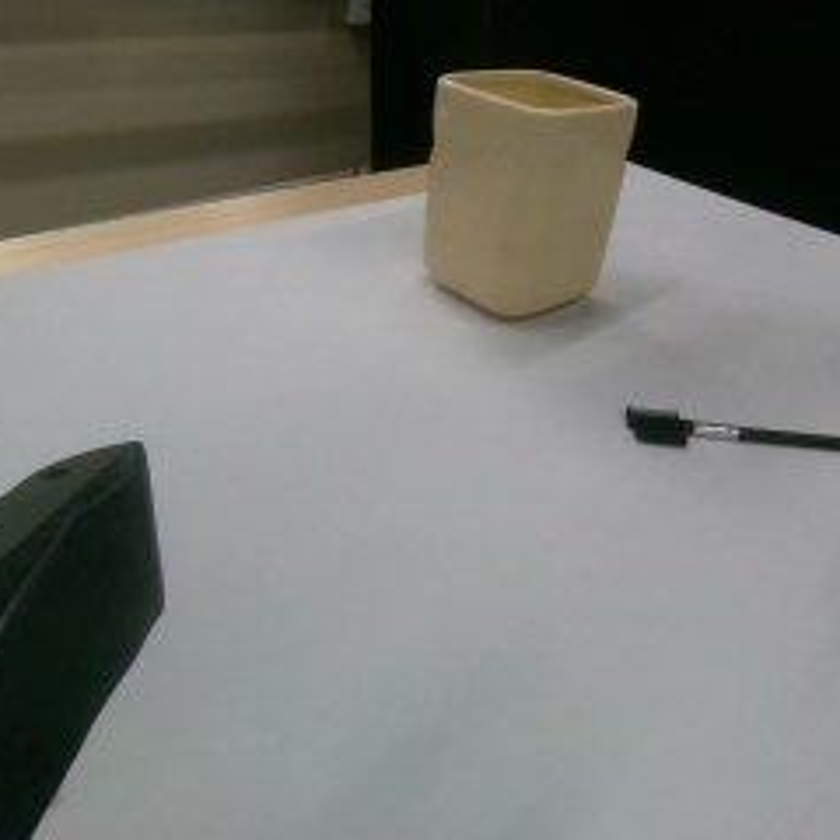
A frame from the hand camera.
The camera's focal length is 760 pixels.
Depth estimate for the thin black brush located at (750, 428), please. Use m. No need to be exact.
0.34
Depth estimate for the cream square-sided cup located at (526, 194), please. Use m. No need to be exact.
0.36
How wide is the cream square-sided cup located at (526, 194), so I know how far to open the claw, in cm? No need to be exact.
10
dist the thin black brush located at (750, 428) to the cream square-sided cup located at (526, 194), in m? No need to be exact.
0.15
